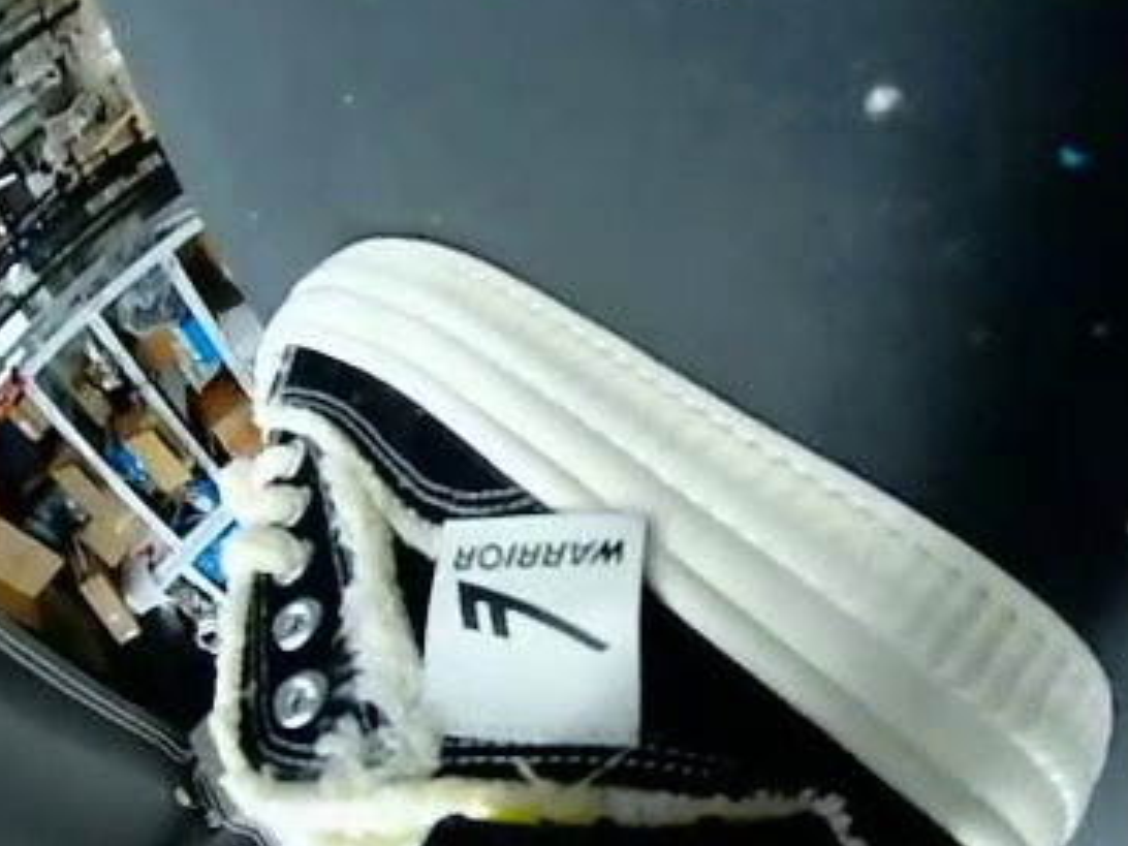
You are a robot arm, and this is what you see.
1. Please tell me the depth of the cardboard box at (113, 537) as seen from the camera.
The depth is 217 cm.
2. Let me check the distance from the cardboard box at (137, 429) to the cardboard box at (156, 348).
I get 33 cm.
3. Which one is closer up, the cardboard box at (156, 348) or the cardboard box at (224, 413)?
That would be the cardboard box at (156, 348).
